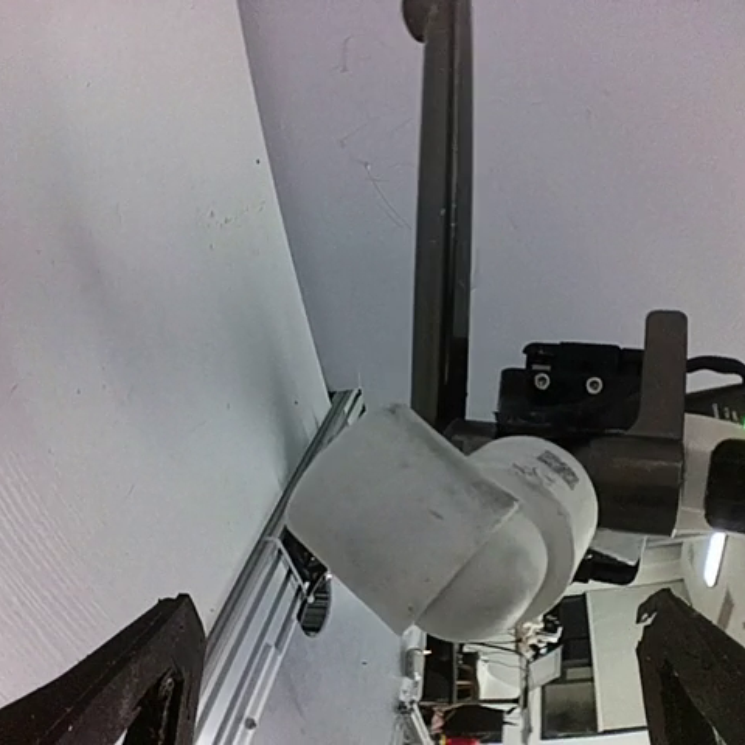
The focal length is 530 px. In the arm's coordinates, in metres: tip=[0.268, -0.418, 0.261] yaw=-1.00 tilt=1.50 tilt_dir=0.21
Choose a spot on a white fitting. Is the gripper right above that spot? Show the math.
White fitting: pixel (458, 547)
Going straight down, the gripper lands at: (416, 631)
Gap right in the image ≈ -0.006 m (measured in the arm's xy plane; from this camera angle, the point appears right of the landing spot)
Gap up in the image ≈ 0.015 m
Image right, in the arm's axes = (cos(yaw), sin(yaw)) = (cos(-1.00), sin(-1.00)) = (0.540, -0.841)
Image up, in the arm's axes = (-sin(yaw), cos(yaw)) = (0.841, 0.540)
Move = gap right × image right + gap up × image up = -0.006 × (0.540, -0.841) + 0.015 × (0.841, 0.540) = (0.009, 0.013) m
Goal = tip + move = (0.268, -0.418) + (0.009, 0.013) = (0.277, -0.405) m
Distance to move = √(0.009² + 0.013²) = 0.016 m
Lined up (within 0.02 m)? 0.016 < 0.02, so yes
